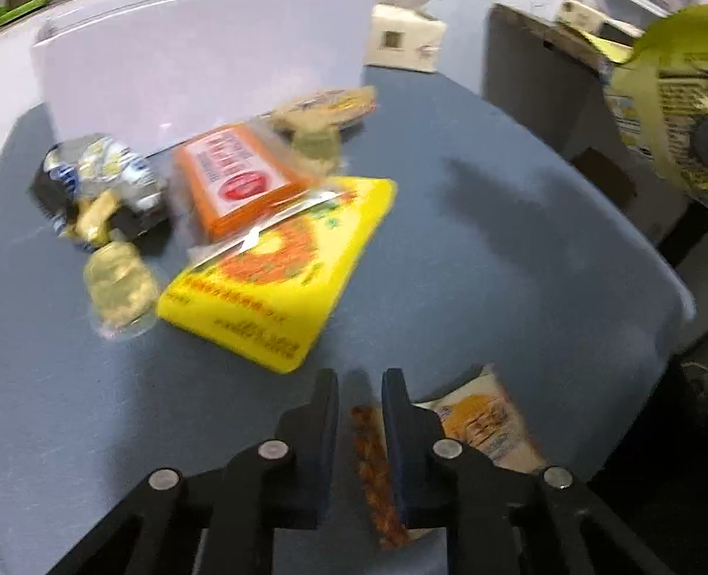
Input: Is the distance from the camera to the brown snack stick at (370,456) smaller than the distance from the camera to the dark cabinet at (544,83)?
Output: Yes.
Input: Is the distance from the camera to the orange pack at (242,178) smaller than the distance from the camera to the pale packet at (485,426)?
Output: No.
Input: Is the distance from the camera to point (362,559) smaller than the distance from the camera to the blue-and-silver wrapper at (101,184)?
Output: Yes.
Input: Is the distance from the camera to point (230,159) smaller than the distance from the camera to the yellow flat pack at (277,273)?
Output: No.
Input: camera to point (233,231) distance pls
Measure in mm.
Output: 173 mm.
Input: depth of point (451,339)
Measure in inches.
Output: 7.2 in.
